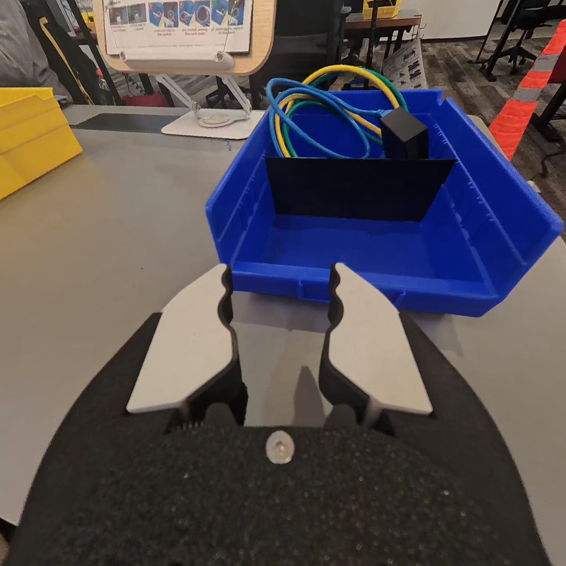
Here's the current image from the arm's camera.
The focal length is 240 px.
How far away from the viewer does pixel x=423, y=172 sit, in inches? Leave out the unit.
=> 9.5
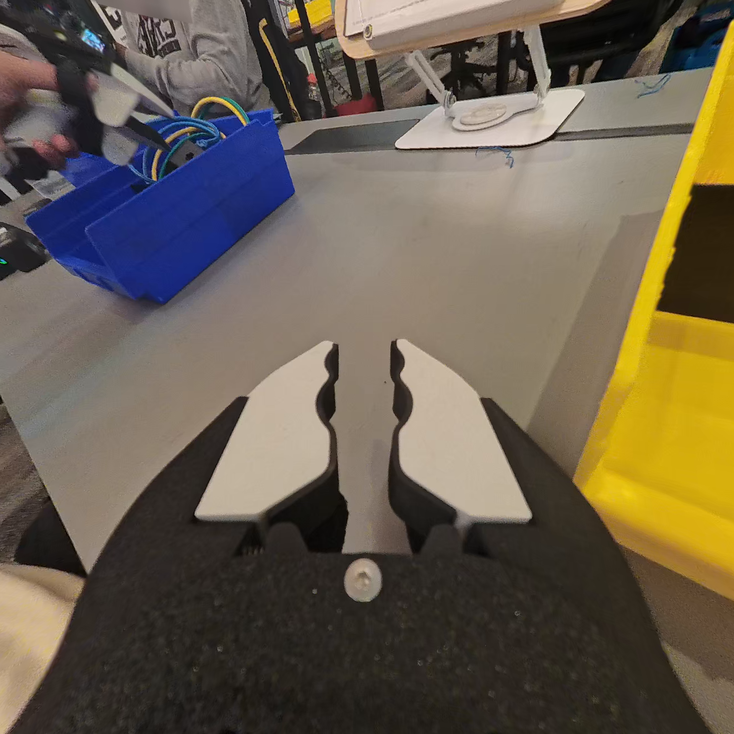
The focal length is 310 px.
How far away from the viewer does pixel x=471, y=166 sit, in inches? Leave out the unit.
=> 15.0
